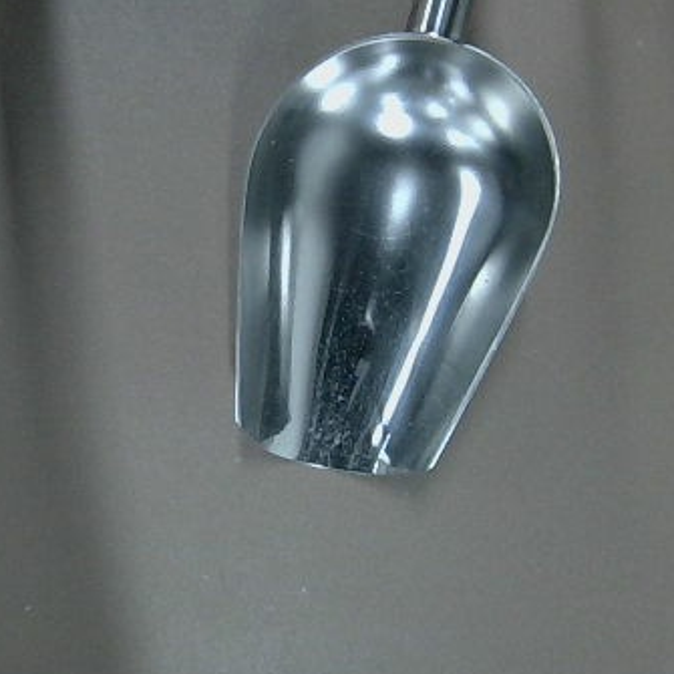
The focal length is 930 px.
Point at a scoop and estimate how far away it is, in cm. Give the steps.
Pixel: (403, 194)
Edges: (255, 149), (556, 199)
Size in the image = sqrt((556 - 255)^2 + (199 - 149)^2) = 305 px
Physical size ≈ 9.6 cm
Distance = focal length * physical size / size in the image = 930 * 9.6 / 305 = 29.3 cm
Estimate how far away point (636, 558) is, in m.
0.336
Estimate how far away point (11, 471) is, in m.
0.337
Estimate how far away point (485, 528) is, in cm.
33.6
